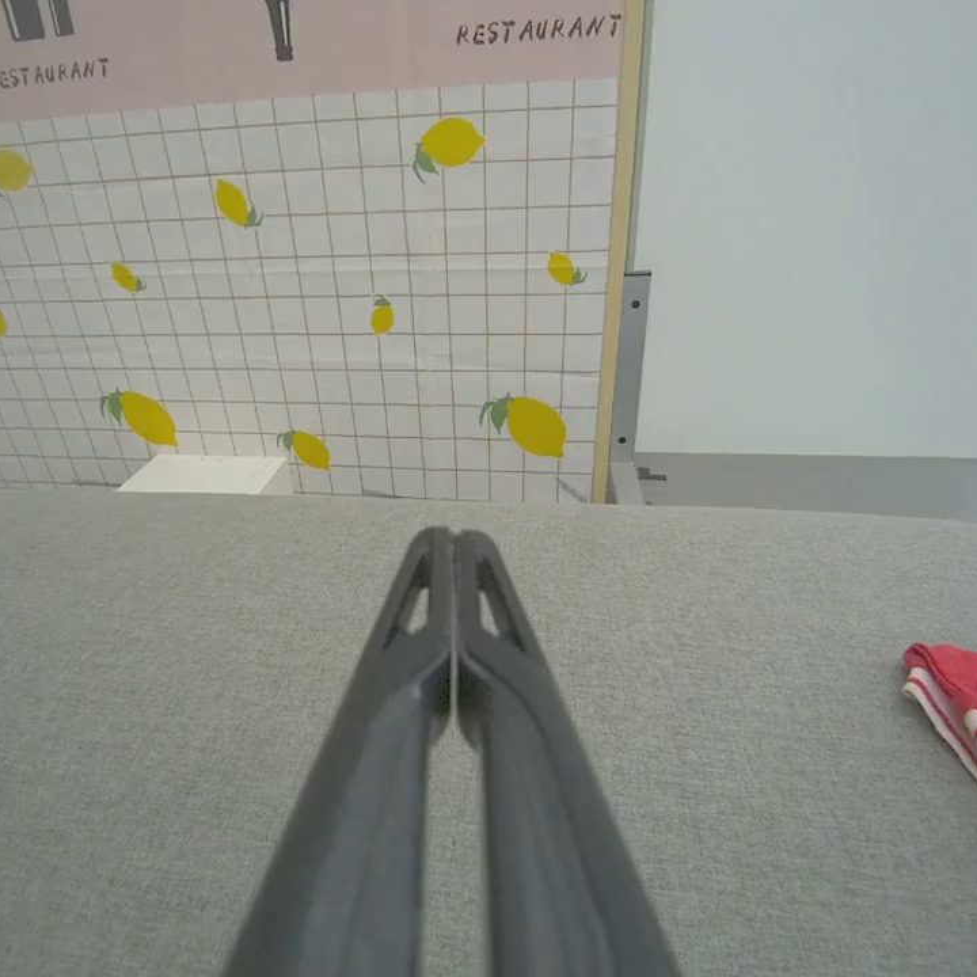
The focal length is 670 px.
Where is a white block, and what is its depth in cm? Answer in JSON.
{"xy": [178, 472], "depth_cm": 100.9}
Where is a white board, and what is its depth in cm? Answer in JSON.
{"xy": [968, 228], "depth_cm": 86.4}
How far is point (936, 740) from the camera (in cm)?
26.0
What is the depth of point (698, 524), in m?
0.42
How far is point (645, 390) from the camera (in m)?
1.05
